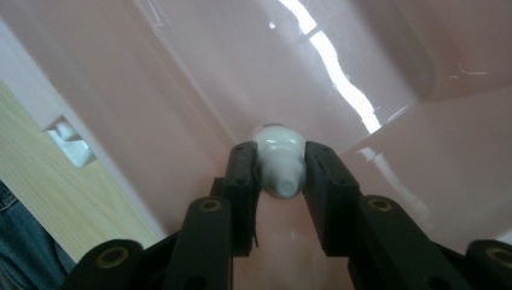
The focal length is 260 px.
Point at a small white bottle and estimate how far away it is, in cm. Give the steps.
Position in the image: (281, 143)
Endpoints: (257, 161), (304, 161)
Size in pixels = 304 - 257 = 47 px
True size ≈ 1.8 cm
Distance = focal length · true size / size in pixels = 260 · 1.8 / 47 = 10.0 cm
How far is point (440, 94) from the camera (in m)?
0.168
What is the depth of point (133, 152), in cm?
8.2
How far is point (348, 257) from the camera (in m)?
0.076
